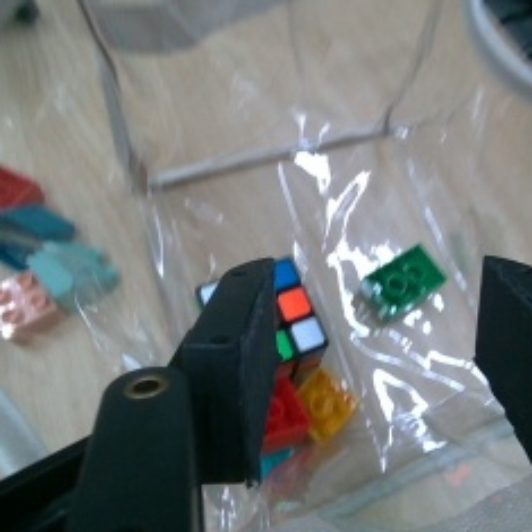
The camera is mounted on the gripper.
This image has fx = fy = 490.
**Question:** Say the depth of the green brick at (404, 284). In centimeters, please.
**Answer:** It's about 31.9 centimeters away.

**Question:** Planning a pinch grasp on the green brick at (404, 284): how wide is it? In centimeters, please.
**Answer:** Somewhere near 3.2 centimeters.

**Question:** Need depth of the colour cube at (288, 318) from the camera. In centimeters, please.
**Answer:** Depth: 26.2 centimeters.

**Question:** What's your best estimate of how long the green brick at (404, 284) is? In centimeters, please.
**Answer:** I'd guess 5.7 centimeters.

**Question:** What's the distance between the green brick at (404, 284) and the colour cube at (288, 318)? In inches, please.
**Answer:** roughly 3.6 inches

